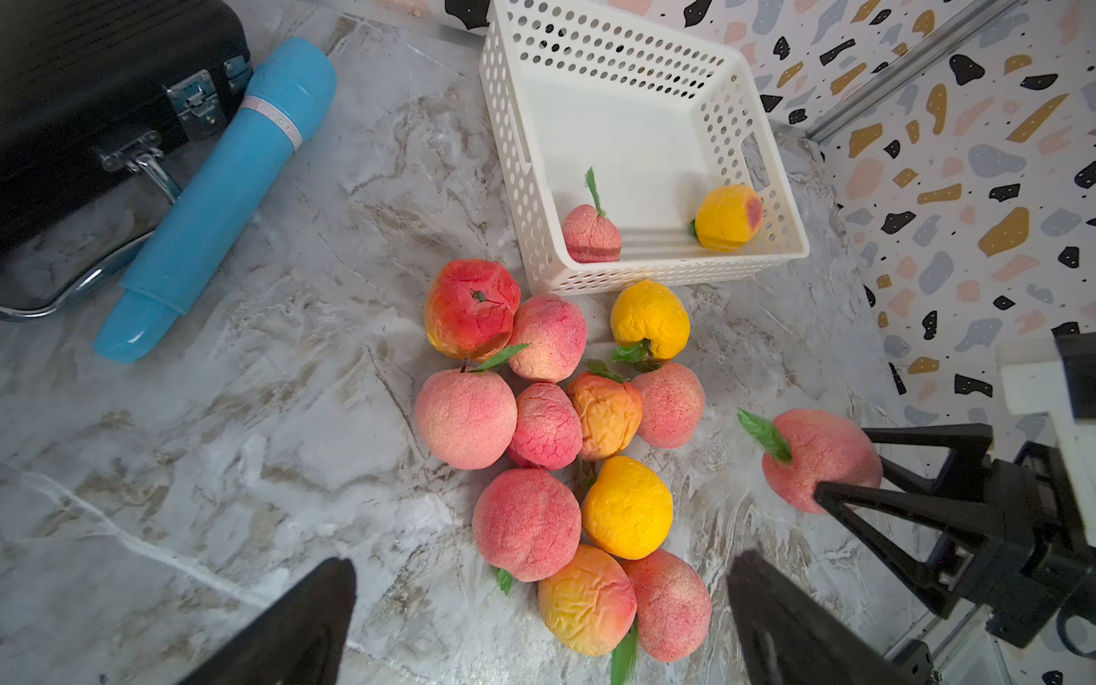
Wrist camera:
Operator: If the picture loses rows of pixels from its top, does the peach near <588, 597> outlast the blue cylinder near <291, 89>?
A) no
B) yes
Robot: B
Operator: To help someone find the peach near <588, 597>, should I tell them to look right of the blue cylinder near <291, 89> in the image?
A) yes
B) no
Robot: A
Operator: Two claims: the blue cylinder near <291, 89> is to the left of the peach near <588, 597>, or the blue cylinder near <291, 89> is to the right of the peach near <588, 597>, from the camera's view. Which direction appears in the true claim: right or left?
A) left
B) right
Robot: A
